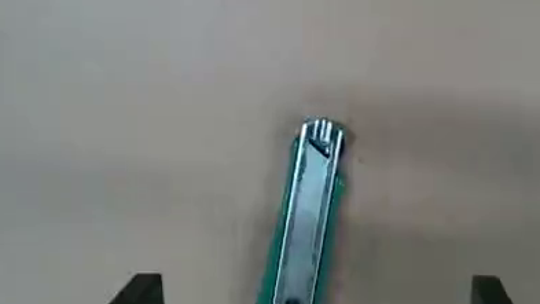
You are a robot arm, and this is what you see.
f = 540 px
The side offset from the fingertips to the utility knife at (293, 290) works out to 0.023 meters to the left.
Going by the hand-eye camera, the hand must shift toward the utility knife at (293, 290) down.
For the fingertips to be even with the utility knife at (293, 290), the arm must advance 0.115 meters.
